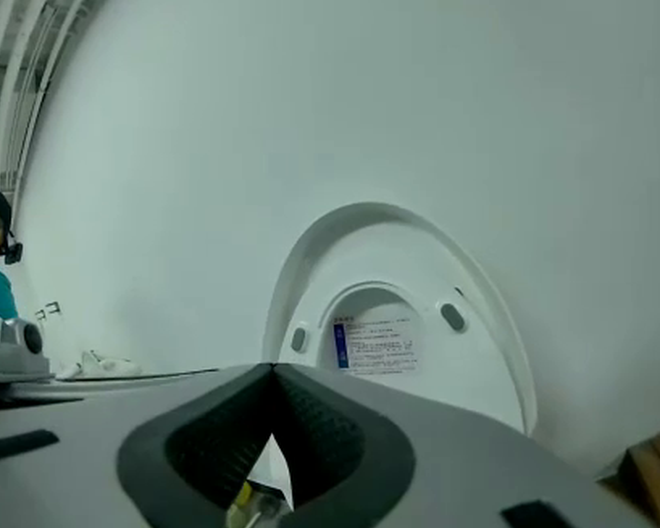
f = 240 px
Prompt: I want to know how far the spot at pixel [402, 318] is from the camera. Measure in centimeters.
Response: 39.0 centimeters

Prompt: I'd like to know the distance between the spot at pixel [402, 318] and the spot at pixel [320, 212]. Measure in centimeters.
Response: 22.3 centimeters

Prompt: what is distance of the spot at pixel [376, 310] to the camera
Measure in centimeters.
Response: 40.1 centimeters

Prompt: please estimate depth for the spot at pixel [217, 249]
Measure in centimeters.
Response: 49.3 centimeters

Prompt: what depth is the spot at pixel [283, 157] at
Measure in centimeters.
Response: 42.7 centimeters

